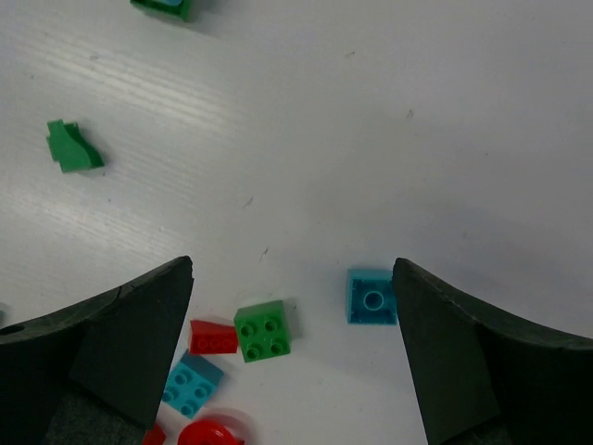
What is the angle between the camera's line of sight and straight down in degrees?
9
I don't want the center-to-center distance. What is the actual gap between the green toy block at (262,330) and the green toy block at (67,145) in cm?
12.8
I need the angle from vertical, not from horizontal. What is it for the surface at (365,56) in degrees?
90
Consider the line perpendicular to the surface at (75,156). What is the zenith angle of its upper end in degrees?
3
